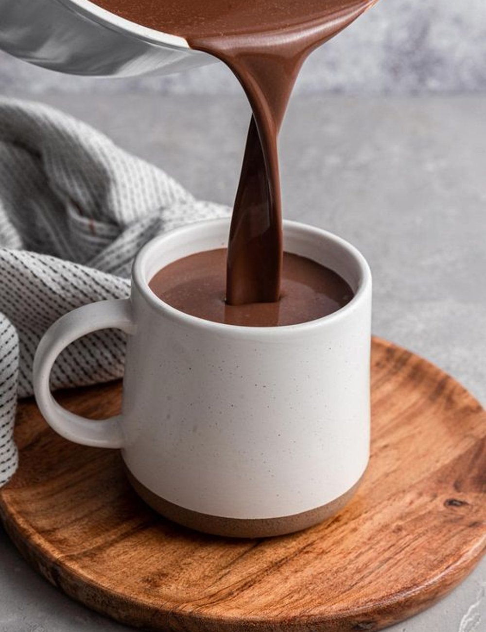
is the mug handle seen at (x=49, y=356) thinner than 0.02 m across No
What does the mug rim seen at (x=250, y=329) measure lengthwise? A rough figure will do. 0.09 m
open gripper how much for the hot chocolate in mug seen at (x=231, y=396)? A rough figure will do. 0.12 m
